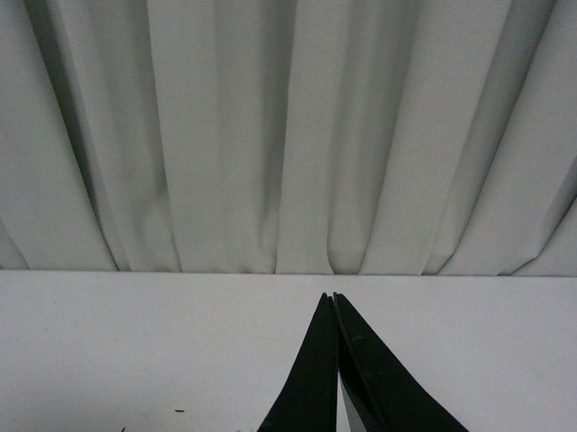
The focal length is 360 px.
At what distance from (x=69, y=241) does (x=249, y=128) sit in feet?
1.014

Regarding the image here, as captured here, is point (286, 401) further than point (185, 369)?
No

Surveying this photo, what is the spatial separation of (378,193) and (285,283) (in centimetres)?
19.3

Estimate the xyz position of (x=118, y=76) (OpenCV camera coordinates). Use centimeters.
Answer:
(-17.4, -14.8, 36.5)

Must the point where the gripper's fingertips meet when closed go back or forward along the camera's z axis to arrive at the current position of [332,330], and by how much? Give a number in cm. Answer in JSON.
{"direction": "back", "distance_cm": 2.0}

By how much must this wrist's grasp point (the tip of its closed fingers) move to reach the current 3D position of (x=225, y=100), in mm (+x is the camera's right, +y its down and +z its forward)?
(-74, -149, 277)

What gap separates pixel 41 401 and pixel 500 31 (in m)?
0.594

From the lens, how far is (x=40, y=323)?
0.462m

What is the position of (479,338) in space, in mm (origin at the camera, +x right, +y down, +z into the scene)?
(248, 155, 464)

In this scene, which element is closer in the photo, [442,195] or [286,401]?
[286,401]

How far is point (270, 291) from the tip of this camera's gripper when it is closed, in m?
0.434

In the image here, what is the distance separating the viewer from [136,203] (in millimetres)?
462

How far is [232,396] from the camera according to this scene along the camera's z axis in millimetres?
387

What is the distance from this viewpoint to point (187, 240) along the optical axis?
49.9 cm

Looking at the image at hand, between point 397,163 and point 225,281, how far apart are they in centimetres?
29.8

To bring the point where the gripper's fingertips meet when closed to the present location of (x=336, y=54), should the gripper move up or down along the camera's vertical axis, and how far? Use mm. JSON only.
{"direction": "up", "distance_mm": 181}

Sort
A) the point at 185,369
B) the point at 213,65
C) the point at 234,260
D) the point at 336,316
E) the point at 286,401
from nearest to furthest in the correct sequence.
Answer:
the point at 286,401 < the point at 336,316 < the point at 213,65 < the point at 185,369 < the point at 234,260

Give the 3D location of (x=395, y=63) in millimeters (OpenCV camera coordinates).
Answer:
(113, -167, 379)

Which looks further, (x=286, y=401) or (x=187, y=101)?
(x=187, y=101)

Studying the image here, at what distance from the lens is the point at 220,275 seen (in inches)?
21.63

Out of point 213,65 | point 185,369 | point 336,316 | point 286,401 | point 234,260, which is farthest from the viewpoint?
point 234,260

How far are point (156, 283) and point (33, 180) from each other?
0.207m

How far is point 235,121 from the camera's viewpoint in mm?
392

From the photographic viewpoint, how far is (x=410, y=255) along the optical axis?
515 mm

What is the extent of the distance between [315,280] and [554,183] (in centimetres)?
33.3

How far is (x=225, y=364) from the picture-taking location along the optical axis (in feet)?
1.380

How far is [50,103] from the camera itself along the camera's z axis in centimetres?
38.1
